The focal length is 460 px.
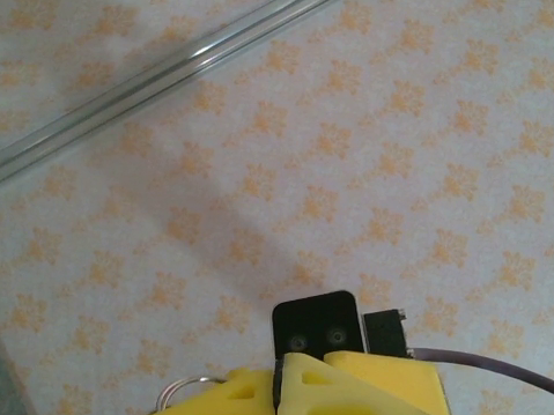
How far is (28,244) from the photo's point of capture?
0.640 metres

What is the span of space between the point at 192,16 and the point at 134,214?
0.910 ft

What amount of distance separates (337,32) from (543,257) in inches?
16.90

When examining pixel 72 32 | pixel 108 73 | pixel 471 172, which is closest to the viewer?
pixel 72 32

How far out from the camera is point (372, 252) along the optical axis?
63.2 cm

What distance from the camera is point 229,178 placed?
25.46 inches

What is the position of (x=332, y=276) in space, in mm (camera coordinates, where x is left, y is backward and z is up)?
(-77, -629, -96)

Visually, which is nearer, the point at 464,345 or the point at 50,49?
the point at 50,49

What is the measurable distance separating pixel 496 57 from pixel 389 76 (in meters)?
0.158

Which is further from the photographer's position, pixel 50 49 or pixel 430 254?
pixel 430 254

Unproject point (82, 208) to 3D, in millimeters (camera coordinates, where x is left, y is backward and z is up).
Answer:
(277, -644, -2)

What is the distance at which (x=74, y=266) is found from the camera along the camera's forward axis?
63.5 cm

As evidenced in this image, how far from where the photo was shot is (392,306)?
2.045 feet

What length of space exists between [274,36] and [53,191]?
39.1 centimetres

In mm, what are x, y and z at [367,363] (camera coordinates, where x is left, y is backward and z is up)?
(-24, -121, -42)

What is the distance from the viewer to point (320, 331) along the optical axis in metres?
0.205

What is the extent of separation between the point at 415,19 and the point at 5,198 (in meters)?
0.651

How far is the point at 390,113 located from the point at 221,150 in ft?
0.811

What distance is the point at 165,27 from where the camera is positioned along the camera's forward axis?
1.876 ft

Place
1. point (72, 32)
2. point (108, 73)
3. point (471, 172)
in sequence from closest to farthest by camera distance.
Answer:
1. point (72, 32)
2. point (108, 73)
3. point (471, 172)

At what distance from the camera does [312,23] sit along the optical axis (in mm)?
670

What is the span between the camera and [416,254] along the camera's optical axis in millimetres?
630

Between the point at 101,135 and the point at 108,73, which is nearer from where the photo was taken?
the point at 108,73
